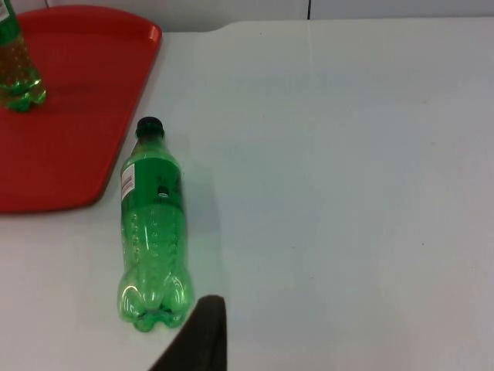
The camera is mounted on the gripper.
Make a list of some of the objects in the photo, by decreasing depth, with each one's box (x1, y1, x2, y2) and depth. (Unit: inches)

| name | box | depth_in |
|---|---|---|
| red tray | [0, 6, 162, 213] | 25.7 |
| green plastic bottle | [118, 117, 193, 332] | 15.1 |

